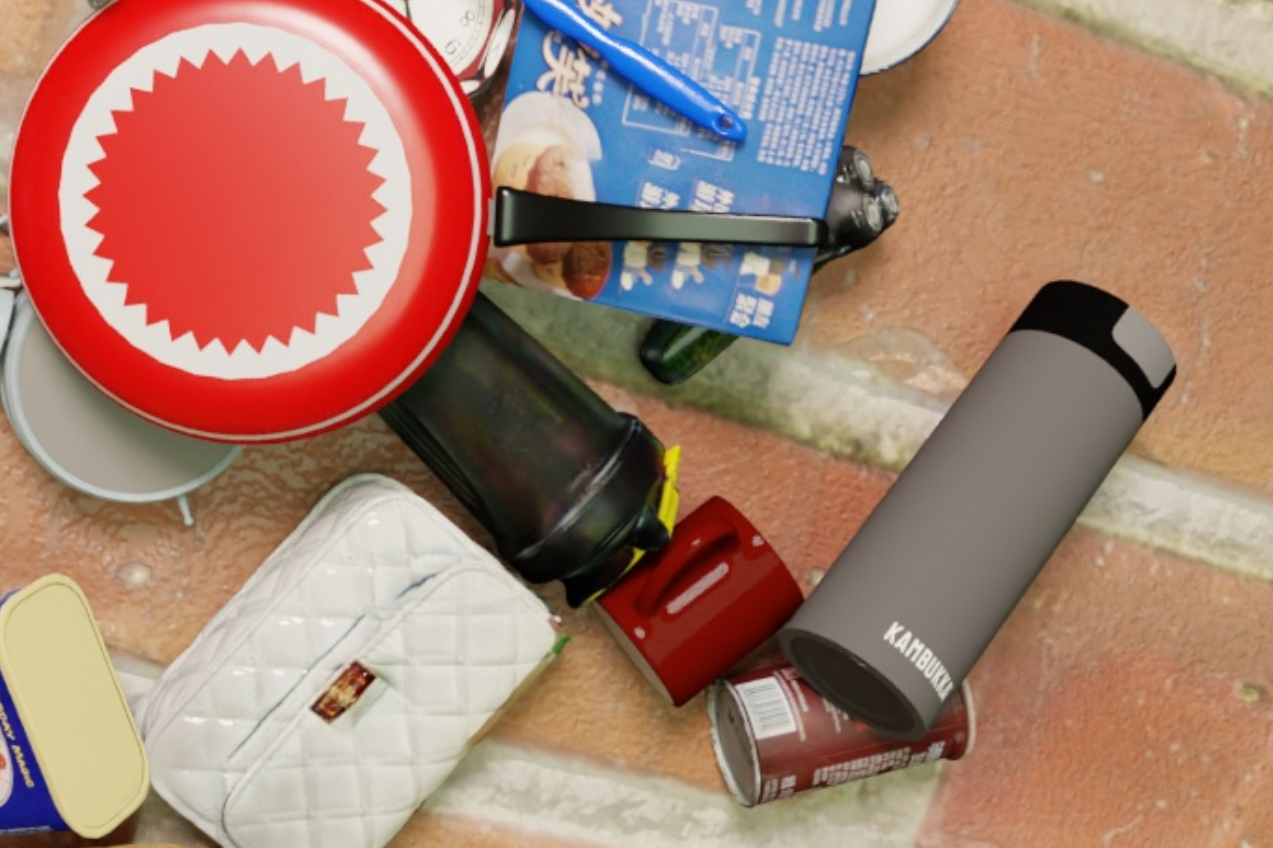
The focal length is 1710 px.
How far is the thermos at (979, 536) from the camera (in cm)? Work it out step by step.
Opposite edges: (1132, 308), (831, 704)
Actual size parallel to the image plane ≈ 24.9 cm
Size in the image = √((1132 − 831)² + (704 − 308)²) = 497 px
Distance = focal length × actual size ÷ size in the image = 1710 × 24.9 ÷ 497 = 85.7 cm
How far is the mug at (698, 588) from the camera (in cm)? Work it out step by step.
Opposite edges: (631, 660), (769, 542)
Actual size parallel to the image plane ≈ 9.0 cm
Size in the image = √((769 − 631)² + (660 − 542)²) = 182 px
Distance = focal length × actual size ÷ size in the image = 1710 × 9.0 ÷ 182 = 84.6 cm
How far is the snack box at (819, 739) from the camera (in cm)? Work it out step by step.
Opposite edges: (714, 751), (966, 692)
Actual size parallel to the image plane ≈ 13.5 cm
Size in the image = √((966 − 714)² + (751 − 692)²) = 259 px
Distance = focal length × actual size ÷ size in the image = 1710 × 13.5 ÷ 259 = 89.1 cm
